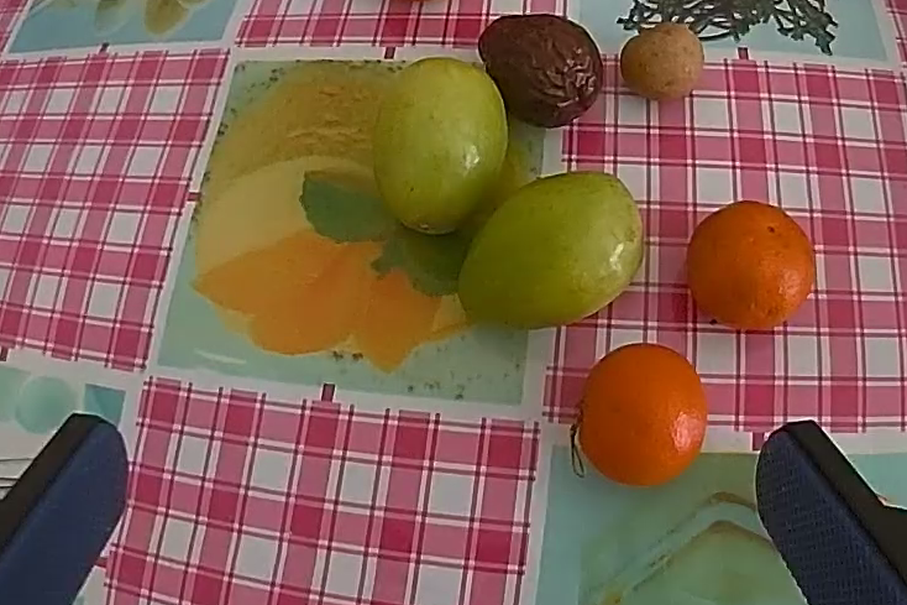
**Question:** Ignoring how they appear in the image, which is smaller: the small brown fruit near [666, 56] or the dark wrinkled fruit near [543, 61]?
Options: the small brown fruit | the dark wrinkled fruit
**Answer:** the small brown fruit

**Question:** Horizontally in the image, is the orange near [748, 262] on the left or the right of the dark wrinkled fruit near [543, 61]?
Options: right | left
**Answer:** right

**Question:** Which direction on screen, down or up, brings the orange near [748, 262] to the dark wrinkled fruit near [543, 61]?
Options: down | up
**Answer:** up

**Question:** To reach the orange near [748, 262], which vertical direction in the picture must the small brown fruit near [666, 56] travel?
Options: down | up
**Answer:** down

